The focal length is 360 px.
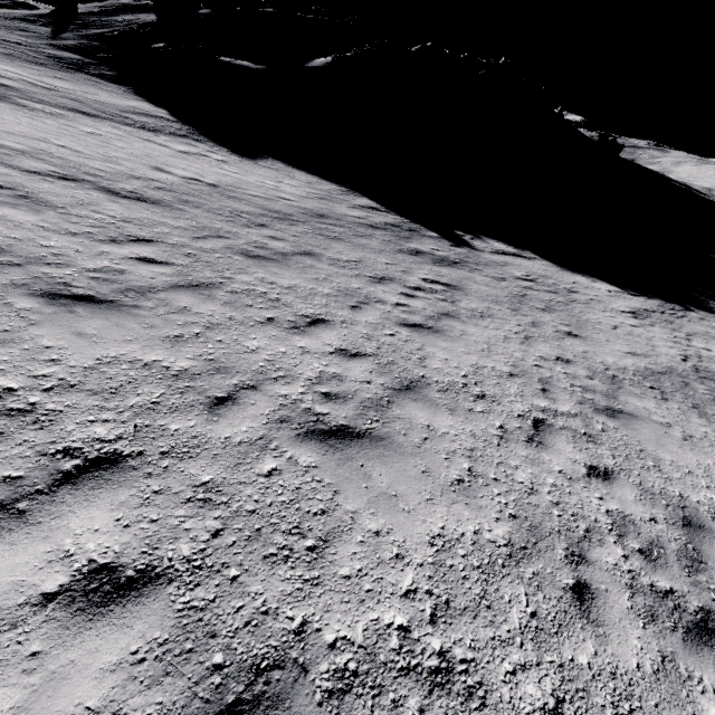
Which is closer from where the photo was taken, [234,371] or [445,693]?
[445,693]

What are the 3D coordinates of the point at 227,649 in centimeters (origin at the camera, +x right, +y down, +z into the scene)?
(-83, 186, 228)

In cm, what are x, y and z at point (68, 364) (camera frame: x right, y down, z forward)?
(-316, 8, 391)

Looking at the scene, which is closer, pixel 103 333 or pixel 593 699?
pixel 593 699

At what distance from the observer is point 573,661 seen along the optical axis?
9.32ft

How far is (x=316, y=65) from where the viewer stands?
35.1 metres

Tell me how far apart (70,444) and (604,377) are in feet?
32.8

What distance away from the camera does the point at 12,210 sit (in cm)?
668

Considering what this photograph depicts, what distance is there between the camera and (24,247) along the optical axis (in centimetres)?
571

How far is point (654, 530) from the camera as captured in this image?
446cm

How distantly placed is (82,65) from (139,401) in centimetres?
4234

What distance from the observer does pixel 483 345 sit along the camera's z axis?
7969 millimetres

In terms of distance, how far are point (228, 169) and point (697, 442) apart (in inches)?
768

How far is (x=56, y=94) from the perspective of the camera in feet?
68.0

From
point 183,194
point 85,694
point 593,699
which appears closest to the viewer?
point 85,694

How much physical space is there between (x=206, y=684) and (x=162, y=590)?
0.64 metres

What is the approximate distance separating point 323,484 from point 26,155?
12530mm

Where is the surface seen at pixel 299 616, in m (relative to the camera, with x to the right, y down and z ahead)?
(-0.41, 1.85, 2.55)

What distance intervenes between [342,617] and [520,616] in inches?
61.7

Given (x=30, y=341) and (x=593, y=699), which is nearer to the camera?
(x=593, y=699)

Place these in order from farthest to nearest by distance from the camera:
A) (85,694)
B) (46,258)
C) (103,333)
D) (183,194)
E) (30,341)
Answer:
1. (183,194)
2. (46,258)
3. (103,333)
4. (30,341)
5. (85,694)

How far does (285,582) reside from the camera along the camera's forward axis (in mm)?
2711

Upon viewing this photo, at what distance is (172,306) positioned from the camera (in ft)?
18.2
